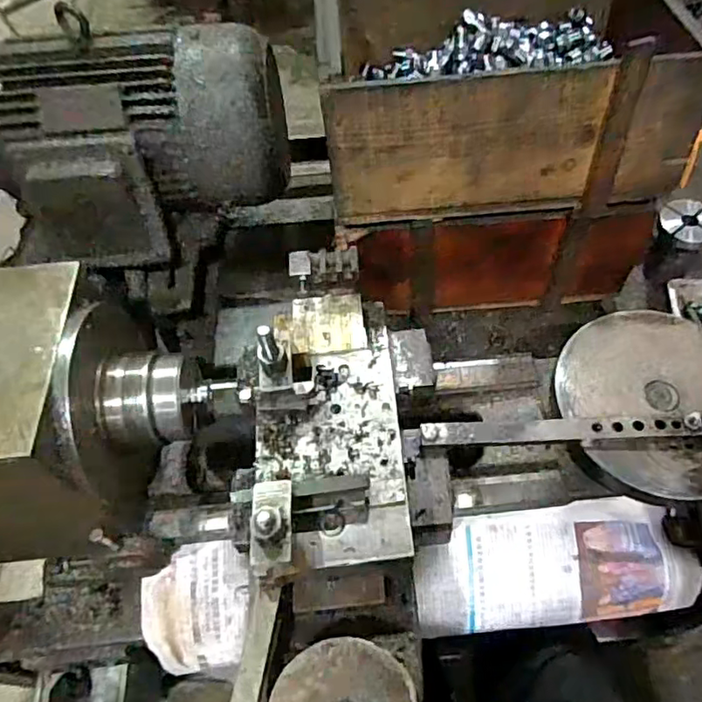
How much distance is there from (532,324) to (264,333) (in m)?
0.439

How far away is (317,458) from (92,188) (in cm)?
34.9

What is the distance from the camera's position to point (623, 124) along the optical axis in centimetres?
52.4

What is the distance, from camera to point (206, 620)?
0.581 meters

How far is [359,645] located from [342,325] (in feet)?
0.920

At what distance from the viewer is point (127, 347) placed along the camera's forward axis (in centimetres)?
75.1

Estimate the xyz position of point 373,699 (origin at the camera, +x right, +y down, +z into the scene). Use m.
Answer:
(0.015, 0.228, 0.381)

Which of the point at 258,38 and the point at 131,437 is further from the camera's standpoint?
the point at 258,38

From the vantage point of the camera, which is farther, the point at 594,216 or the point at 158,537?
the point at 594,216

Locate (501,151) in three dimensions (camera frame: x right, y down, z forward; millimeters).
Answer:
(144, -190, 552)

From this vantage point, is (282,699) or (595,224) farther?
(595,224)

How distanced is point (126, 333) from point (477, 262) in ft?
1.434

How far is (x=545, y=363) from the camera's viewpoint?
574 mm

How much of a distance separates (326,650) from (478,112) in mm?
453

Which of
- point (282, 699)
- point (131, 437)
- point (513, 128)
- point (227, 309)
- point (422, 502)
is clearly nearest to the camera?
point (282, 699)

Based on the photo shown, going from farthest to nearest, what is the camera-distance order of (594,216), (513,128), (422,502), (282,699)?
1. (594,216)
2. (513,128)
3. (422,502)
4. (282,699)

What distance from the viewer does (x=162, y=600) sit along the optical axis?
0.582 metres

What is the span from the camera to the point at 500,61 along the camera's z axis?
601mm

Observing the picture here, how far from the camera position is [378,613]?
44.0 centimetres

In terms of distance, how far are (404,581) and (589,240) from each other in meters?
0.428

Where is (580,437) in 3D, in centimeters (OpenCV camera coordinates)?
(20.0, 7.6, 49.7)

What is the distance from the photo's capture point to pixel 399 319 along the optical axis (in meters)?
0.772

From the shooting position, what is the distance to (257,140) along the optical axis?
64.0 cm
